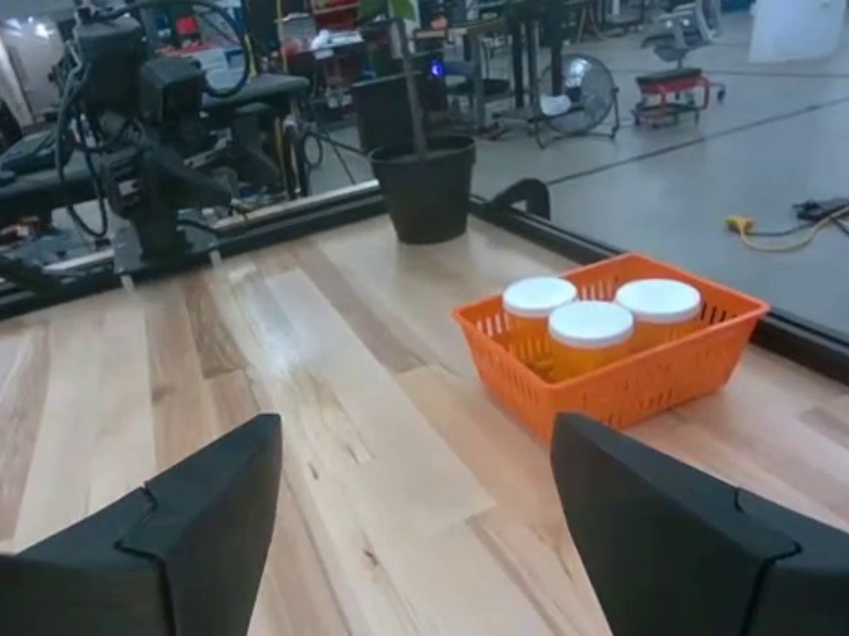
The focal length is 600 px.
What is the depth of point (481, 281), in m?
0.560
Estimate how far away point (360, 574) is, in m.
0.291
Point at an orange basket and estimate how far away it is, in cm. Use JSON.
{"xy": [672, 374], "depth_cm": 33.2}
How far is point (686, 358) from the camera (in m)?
0.328
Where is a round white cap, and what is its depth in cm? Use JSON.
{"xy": [536, 296], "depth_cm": 36.7}
